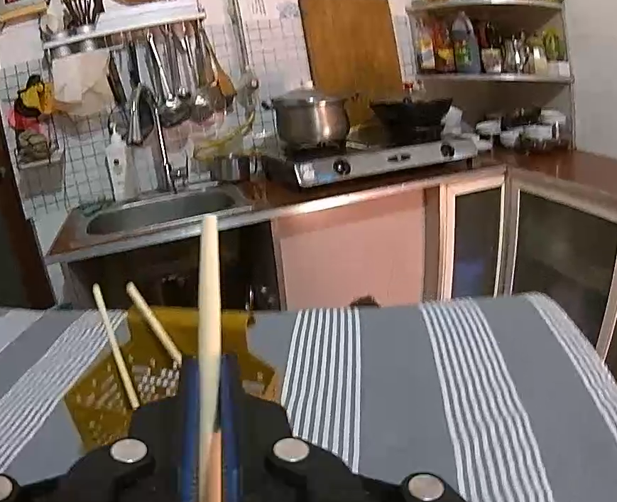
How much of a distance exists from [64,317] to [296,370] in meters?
0.416

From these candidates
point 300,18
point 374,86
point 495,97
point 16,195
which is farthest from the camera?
point 495,97

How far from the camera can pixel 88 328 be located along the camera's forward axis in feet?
2.006

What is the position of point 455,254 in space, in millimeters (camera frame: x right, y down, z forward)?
(535, 14, 1518)

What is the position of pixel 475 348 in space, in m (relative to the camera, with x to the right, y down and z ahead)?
(0.214, 0.119, 0.513)

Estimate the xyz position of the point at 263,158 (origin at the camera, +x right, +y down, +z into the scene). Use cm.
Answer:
(-15.5, -33.3, 154.4)

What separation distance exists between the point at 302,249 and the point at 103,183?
827 mm

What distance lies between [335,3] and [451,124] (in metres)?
0.687

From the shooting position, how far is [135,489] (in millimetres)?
68

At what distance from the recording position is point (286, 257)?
4.164 feet

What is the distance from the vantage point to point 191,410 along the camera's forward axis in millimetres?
93

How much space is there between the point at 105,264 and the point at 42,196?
23.53 inches

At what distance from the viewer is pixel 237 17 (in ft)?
4.931

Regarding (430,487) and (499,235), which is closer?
(430,487)

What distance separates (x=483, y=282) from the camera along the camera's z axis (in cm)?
161.5

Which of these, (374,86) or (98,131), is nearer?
(98,131)

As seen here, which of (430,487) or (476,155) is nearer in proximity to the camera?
(430,487)

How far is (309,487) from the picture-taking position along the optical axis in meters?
0.073

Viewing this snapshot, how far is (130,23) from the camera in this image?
1.308 metres

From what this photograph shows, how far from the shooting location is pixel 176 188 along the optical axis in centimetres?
152.5

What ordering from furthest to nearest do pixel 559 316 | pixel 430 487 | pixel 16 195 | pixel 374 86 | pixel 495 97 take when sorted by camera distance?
pixel 495 97, pixel 374 86, pixel 16 195, pixel 559 316, pixel 430 487

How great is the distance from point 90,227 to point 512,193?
1444mm

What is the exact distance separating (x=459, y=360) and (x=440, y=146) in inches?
42.93
